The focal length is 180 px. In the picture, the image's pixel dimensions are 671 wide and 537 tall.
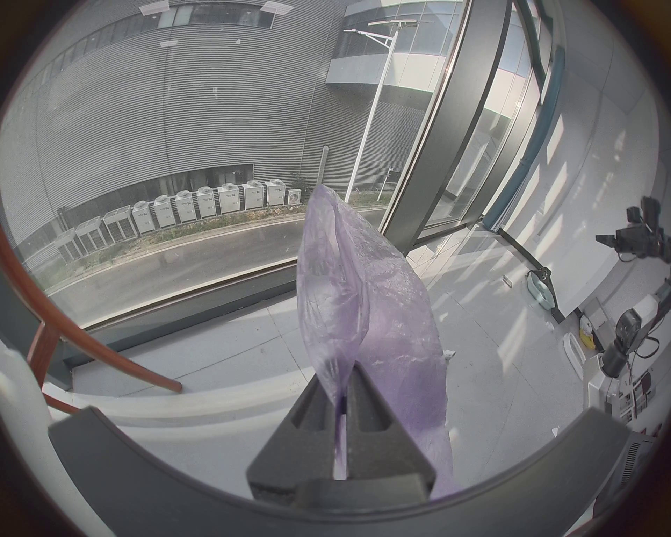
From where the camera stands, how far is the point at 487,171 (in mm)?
1302

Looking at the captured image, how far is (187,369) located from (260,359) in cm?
21.1

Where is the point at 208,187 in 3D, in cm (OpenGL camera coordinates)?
(-27.6, 17.6, -32.7)

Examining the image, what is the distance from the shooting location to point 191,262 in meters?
0.41

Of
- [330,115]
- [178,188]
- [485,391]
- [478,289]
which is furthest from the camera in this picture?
[478,289]

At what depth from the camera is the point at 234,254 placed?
48.6 cm

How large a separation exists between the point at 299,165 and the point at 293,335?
0.48m

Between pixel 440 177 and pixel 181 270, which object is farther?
pixel 440 177

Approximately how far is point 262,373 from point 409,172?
0.89m

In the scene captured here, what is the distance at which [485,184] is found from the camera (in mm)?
1417

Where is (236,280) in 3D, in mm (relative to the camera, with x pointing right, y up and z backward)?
(-320, -39, -547)

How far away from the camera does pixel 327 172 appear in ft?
1.60

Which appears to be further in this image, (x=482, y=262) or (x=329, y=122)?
(x=482, y=262)

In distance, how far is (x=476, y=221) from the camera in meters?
1.63

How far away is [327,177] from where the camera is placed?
498 millimetres

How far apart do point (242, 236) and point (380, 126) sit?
1.728ft

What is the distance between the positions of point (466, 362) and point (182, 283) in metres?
1.03

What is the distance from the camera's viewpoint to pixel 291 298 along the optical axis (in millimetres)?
624

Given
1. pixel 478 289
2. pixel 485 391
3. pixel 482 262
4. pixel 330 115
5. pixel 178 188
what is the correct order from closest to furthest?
pixel 178 188
pixel 330 115
pixel 485 391
pixel 478 289
pixel 482 262

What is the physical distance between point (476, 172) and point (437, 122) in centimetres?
102.1

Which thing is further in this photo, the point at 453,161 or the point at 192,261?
the point at 453,161

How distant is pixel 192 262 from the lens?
412 millimetres

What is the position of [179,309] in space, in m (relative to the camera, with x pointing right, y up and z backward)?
(-0.455, -0.119, -0.424)
